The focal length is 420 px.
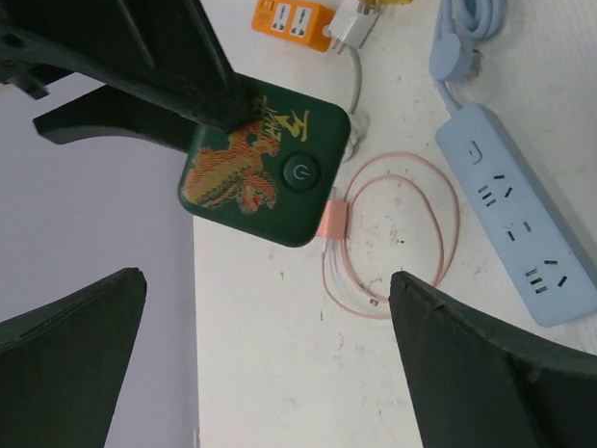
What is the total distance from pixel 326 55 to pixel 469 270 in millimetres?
316

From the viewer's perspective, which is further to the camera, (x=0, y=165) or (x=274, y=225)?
(x=0, y=165)

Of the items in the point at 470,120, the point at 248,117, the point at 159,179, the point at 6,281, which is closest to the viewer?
the point at 248,117

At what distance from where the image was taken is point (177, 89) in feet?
0.465

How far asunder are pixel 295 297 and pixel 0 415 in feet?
1.540

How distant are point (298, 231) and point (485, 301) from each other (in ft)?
0.817

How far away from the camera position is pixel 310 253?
0.518m

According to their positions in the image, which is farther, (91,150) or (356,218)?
(91,150)

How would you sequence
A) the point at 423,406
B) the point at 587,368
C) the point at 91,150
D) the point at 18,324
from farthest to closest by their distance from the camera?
the point at 91,150 → the point at 423,406 → the point at 18,324 → the point at 587,368

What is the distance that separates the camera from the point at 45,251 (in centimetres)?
66.0

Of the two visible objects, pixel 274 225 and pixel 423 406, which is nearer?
pixel 423 406

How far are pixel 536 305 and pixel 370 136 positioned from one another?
0.782 ft

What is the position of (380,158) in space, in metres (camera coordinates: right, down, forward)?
(0.085, -0.068, 0.437)

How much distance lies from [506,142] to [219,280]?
1.663 feet

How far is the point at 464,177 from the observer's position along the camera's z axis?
0.332 metres

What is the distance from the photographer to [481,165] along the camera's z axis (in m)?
0.321

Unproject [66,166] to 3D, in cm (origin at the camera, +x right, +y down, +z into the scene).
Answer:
(-40.4, -10.1, 70.7)

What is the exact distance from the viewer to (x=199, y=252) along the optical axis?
0.766 meters

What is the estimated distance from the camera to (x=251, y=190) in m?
0.150

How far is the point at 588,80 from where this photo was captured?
0.294 m

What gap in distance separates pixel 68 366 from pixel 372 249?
1.206ft

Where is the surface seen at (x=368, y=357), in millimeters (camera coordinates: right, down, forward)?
(72, 139, 433)

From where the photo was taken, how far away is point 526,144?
0.325 metres
